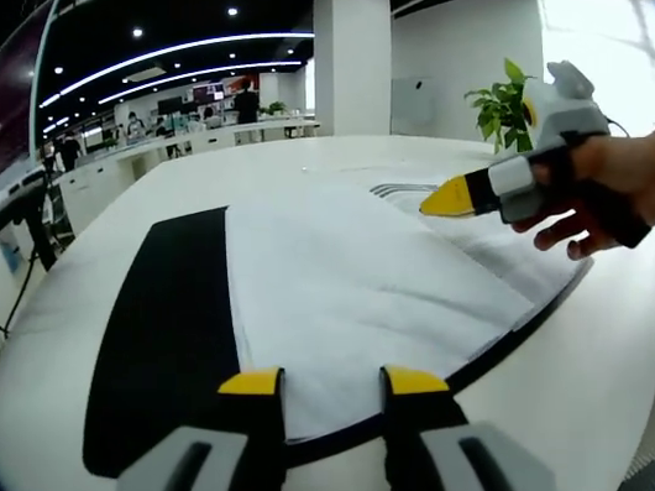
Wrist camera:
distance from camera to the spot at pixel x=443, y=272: 18.1 cm.
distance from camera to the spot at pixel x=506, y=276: 16.8 cm.
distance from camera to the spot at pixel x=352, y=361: 12.5 cm.
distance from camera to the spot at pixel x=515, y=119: 58.5 cm.
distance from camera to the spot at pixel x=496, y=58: 173.9 cm.
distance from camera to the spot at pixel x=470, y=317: 14.1 cm.
